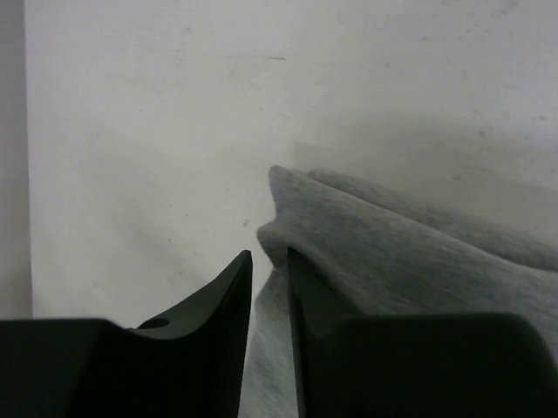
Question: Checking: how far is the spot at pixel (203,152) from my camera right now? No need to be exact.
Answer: 21 centimetres

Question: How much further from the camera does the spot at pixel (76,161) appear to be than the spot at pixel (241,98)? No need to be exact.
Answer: 16 centimetres

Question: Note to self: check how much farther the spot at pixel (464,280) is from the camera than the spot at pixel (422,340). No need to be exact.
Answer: 7 centimetres

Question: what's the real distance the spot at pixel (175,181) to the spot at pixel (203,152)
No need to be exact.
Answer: 4 centimetres

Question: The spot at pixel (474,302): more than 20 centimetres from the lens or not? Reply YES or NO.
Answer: NO

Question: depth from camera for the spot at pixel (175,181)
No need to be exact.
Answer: 23 centimetres

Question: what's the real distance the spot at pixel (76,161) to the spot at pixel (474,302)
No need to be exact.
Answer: 36 centimetres

